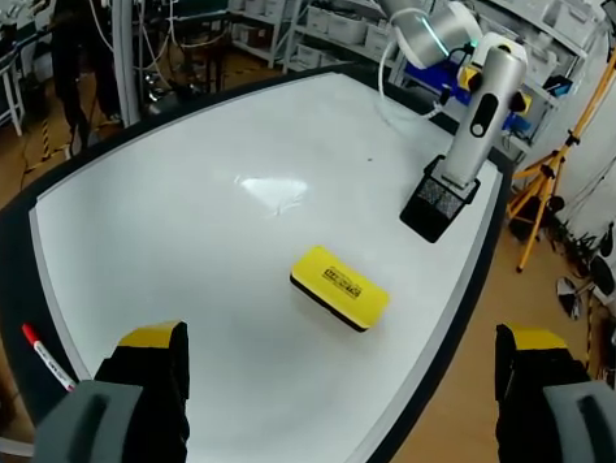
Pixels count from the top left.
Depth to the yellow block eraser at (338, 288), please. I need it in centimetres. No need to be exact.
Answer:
29 cm, roughly.
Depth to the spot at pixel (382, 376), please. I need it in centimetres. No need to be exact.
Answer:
26 cm, roughly.
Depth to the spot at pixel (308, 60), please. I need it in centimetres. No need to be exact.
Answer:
228 cm, roughly.
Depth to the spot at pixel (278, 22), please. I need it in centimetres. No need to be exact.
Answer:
212 cm, roughly.
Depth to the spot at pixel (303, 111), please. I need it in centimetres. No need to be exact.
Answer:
56 cm, roughly.
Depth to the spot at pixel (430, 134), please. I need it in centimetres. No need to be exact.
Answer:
61 cm, roughly.
